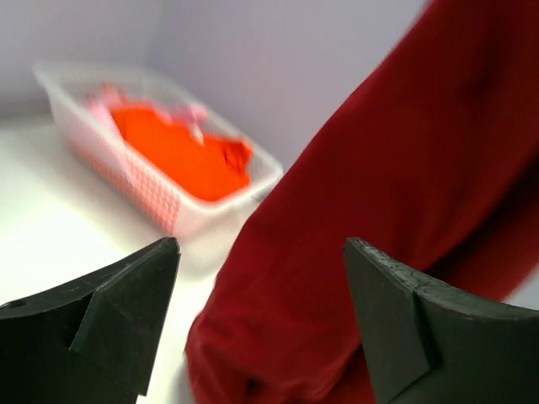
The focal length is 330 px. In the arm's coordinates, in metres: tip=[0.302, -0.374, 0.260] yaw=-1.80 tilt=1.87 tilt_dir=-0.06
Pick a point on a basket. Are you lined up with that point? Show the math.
Basket: at (182, 215)
Where the gripper would land if lowered vertically: below the image
Gap right in the image ≈ -0.032 m
Gap up in the image ≈ 0.255 m
Image right, in the arm's axes = (cos(yaw), sin(yaw)) = (cos(-1.80), sin(-1.80)) = (-0.227, -0.974)
Image up, in the arm's axes = (-sin(yaw), cos(yaw)) = (0.974, -0.227)
Move = gap right × image right + gap up × image up = -0.032 × (-0.227, -0.974) + 0.255 × (0.974, -0.227) = (0.256, -0.027) m
Goal = tip + move = (0.302, -0.374) + (0.256, -0.027) = (0.558, -0.401) m
Length of the move = √(0.256² + (-0.027)²) = 0.257 m
Lined up (within 0.02 m)? 0.257 ≥ 0.02, so no
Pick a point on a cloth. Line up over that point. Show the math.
Cloth: at (210, 170)
Where the gripper would land if lowered vertically: below the image
Gap right in the image ≈ -0.019 m
Gap up in the image ≈ 0.352 m
Image right, in the arm's axes = (cos(yaw), sin(yaw)) = (cos(-1.80), sin(-1.80)) = (-0.227, -0.974)
Image up, in the arm's axes = (-sin(yaw), cos(yaw)) = (0.974, -0.227)
Move = gap right × image right + gap up × image up = -0.019 × (-0.227, -0.974) + 0.352 × (0.974, -0.227) = (0.347, -0.061) m
Goal = tip + move = (0.302, -0.374) + (0.347, -0.061) = (0.649, -0.435) m
Length of the move = √(0.347² + (-0.061)²) = 0.352 m
Lined up before the move (within 0.02 m)? 0.352 ≥ 0.02, so no
